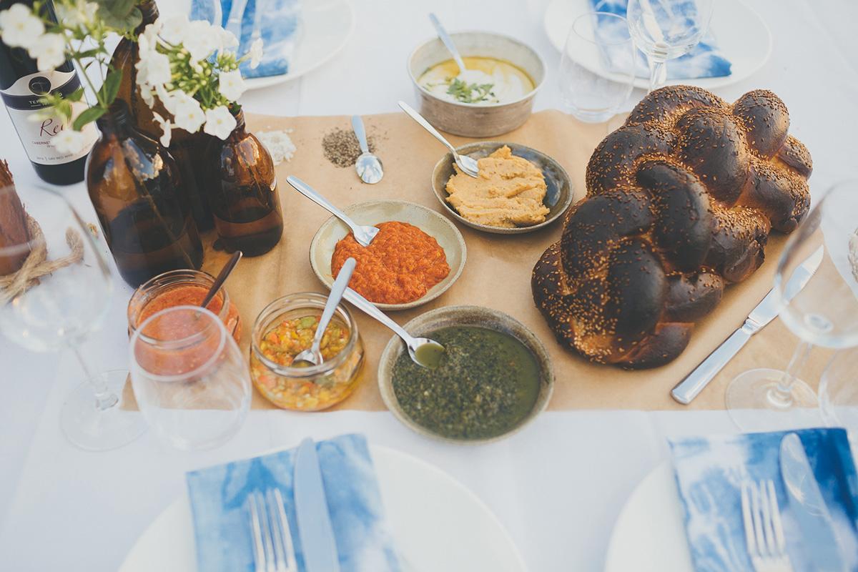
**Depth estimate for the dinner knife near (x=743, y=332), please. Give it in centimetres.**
78.3 cm

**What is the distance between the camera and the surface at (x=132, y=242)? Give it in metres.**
0.764 m

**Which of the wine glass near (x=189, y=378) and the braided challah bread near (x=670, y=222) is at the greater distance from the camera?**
the braided challah bread

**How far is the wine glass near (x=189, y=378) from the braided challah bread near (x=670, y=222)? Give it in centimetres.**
40.0 cm

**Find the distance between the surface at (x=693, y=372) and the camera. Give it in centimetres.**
75.6 cm

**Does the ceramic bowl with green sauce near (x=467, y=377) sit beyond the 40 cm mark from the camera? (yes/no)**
yes

